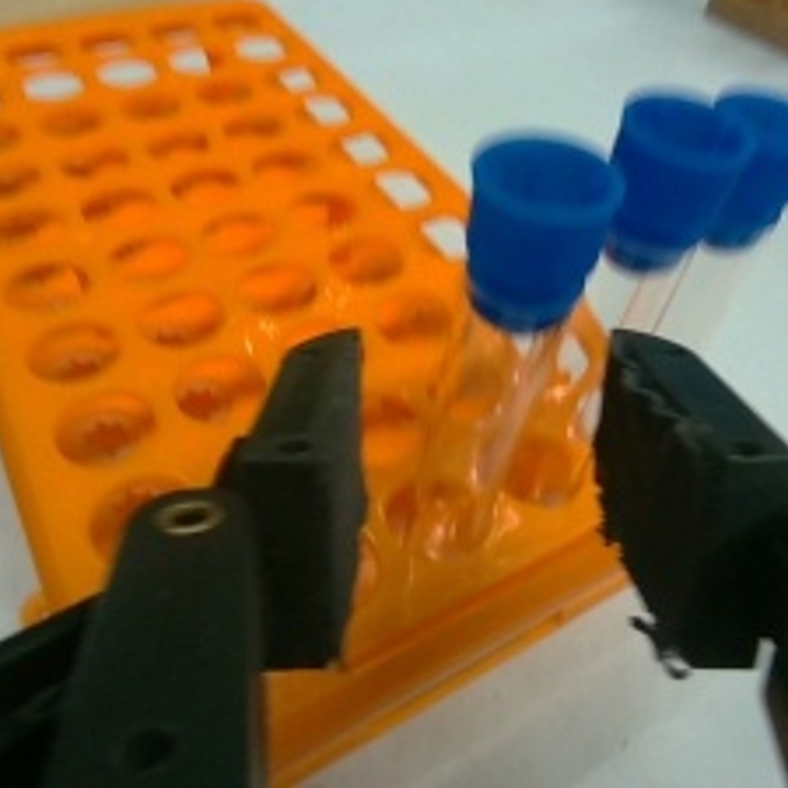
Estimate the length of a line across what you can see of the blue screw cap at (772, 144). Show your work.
Physical size ~ 1.9 cm
Edges: (768, 228), (775, 95)
Apparent size = sqrt((775 - 768)**2 + (228 - 95)**2) = 133 px
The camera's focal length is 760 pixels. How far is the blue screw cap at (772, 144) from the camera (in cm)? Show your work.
Distance from the camera = focal length * physical size / apparent size = 760 * 1.9 / 133 = 10.9 cm
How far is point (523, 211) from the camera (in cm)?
7.7
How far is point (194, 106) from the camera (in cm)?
22.4
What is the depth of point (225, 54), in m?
0.248
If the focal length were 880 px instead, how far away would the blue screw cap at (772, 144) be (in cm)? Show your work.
Distance from the camera = focal length * physical size / apparent size = 880 * 1.9 / 133 = 12.6 cm
